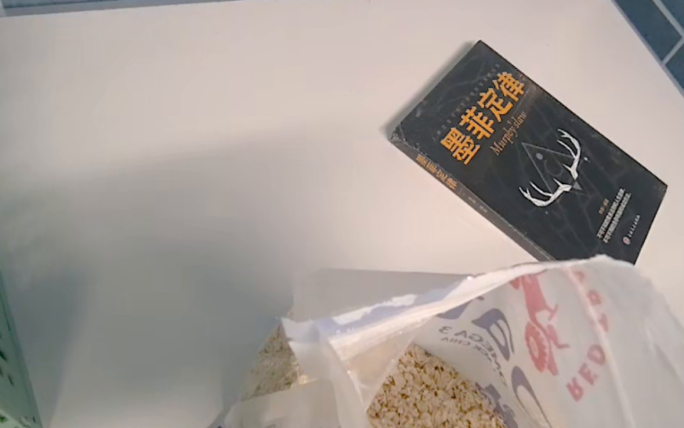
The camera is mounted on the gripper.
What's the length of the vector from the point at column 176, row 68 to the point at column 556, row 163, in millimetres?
306 mm.
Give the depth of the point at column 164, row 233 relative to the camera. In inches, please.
13 in.
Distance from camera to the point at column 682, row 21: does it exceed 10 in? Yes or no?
Yes.
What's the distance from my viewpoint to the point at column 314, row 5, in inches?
19 in.
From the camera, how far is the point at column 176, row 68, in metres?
0.41 m.
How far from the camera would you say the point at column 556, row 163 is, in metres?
0.42 m.
